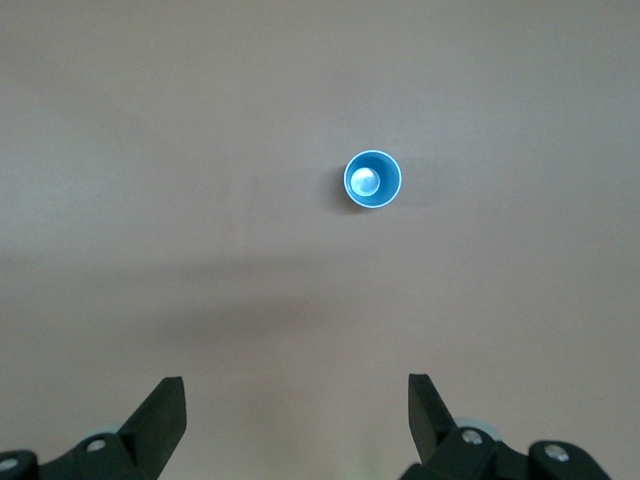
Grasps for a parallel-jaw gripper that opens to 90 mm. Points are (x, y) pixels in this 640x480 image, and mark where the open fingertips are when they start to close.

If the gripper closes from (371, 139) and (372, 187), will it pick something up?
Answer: Yes

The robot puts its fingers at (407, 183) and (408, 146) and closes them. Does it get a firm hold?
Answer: No

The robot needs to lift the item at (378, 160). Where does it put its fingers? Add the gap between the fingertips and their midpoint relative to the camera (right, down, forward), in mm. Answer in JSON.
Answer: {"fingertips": [[371, 181], [383, 211]], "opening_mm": 50, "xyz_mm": [88, -71, 615]}

